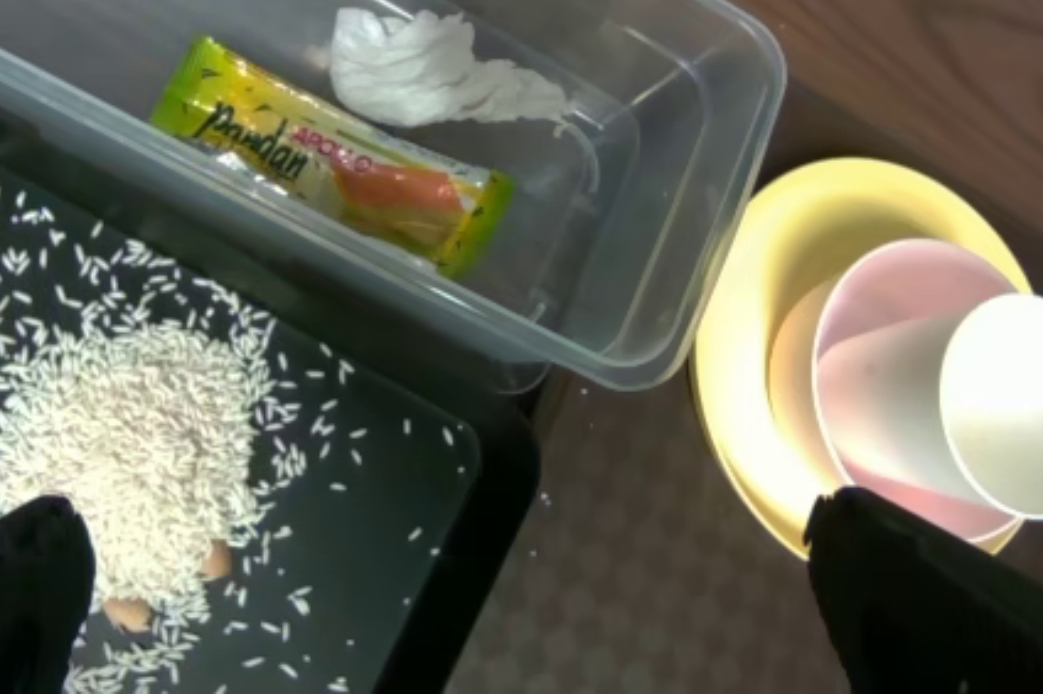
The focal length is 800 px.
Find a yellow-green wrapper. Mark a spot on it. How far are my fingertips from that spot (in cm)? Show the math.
Where the fingertips would meet: pixel (436, 535), depth ~ 9.5 cm
Yellow-green wrapper: pixel (419, 200), depth ~ 31.0 cm
Forward = object depth - fingertip depth = 31.0 - 9.5 = 21.5 cm
Right of the fingertips ~ -0.9 cm
Down from the fingertips ~ -5.4 cm
Total distance = sqrt(forward**2 + right**2 + down**2) = sqrt(21.5**2 + (-0.9)**2 + (-5.4)**2) = 22.2 cm
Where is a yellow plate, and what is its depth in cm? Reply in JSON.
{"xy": [840, 205], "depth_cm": 36.6}
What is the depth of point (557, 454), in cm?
32.3
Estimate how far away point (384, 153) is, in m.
0.309
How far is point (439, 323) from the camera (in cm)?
30.3
